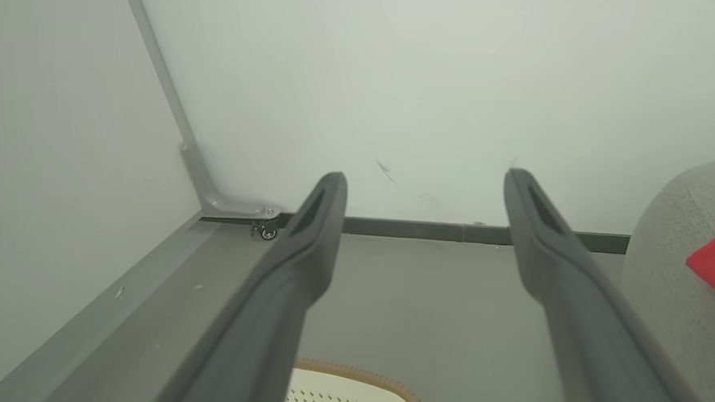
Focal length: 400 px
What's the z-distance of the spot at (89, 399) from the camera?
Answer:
729 millimeters
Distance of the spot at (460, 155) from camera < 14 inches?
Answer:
no
